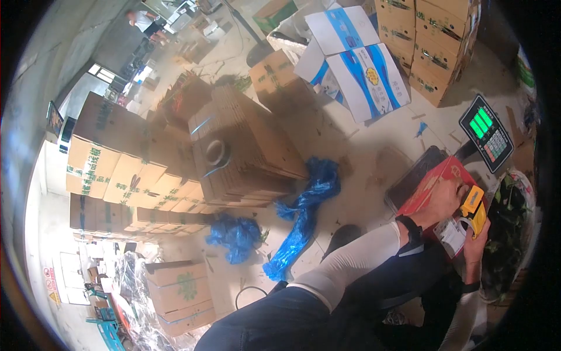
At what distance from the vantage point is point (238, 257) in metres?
0.854

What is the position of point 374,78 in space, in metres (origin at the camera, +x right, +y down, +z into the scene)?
(0.493, -0.428, 0.713)

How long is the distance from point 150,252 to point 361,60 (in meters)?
2.305

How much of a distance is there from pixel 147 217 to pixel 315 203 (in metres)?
0.812

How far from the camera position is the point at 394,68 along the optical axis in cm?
66.5

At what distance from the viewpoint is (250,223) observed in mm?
900

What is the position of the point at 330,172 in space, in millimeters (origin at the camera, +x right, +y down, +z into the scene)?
(250, 30, 767)

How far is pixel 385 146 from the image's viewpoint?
0.725 m

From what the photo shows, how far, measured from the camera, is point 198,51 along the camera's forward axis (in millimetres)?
1882

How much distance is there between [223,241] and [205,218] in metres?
0.249

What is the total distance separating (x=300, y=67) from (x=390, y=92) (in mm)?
466

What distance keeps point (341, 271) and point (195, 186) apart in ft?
2.067

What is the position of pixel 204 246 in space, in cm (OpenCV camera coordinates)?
(-48.0, 56.4, 109.2)

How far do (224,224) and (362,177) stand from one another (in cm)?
77.4

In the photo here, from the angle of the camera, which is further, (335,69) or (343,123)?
(343,123)

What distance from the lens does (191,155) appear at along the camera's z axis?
722 mm

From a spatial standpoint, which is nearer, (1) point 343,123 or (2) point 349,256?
(2) point 349,256

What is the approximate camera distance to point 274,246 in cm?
86.4

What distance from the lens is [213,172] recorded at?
638 mm

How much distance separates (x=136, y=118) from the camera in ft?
1.574
